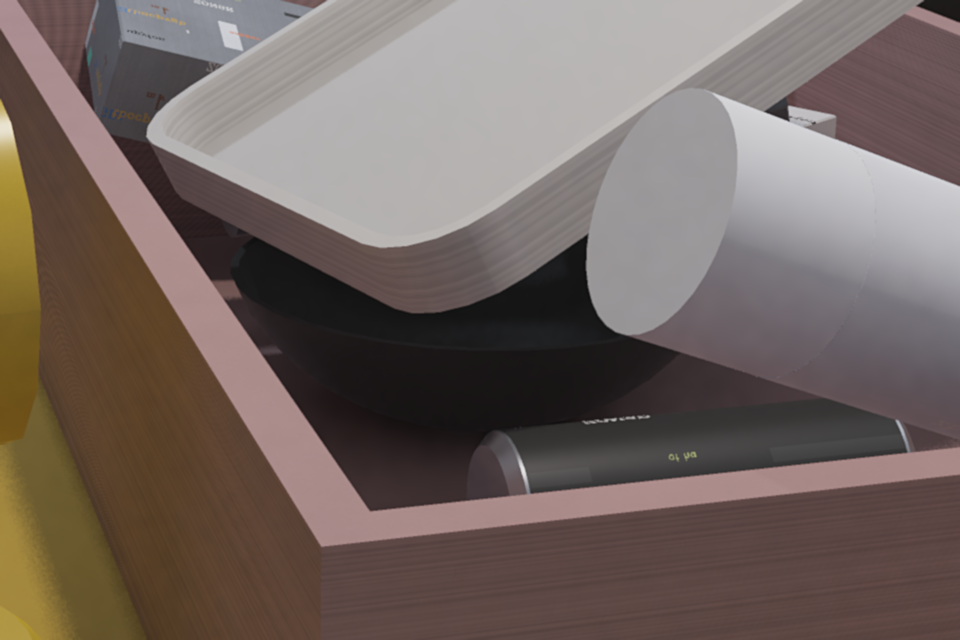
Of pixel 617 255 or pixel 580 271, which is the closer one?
pixel 617 255

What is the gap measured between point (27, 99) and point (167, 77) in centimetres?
8.5

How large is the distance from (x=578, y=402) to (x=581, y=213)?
0.145 metres

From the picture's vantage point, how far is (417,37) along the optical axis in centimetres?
83.2

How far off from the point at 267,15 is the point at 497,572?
1.825ft

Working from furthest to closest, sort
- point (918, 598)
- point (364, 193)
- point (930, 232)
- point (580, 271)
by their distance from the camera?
point (580, 271)
point (364, 193)
point (930, 232)
point (918, 598)

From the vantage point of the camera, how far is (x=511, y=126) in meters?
0.729

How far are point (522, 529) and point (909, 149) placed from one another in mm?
573

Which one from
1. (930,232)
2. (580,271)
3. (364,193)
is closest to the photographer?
(930,232)

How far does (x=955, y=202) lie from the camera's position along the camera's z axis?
532mm

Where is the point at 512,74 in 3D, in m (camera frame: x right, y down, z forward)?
(0.011, -0.085, 0.766)

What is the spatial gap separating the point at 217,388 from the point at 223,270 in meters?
0.463

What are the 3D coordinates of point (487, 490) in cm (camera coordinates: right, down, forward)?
(0.2, 5.2, 67.0)

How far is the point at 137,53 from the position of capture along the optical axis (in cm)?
88.9

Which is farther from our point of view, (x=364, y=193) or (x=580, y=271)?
(x=580, y=271)

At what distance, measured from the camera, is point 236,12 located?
0.956 meters

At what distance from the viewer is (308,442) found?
485 millimetres

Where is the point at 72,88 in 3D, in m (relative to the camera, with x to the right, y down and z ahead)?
(-0.146, -0.083, 0.796)

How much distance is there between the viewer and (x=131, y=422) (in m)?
0.649

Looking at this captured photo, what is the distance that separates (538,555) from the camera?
1.480ft

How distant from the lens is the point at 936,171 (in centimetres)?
95.8

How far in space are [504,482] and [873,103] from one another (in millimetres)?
419
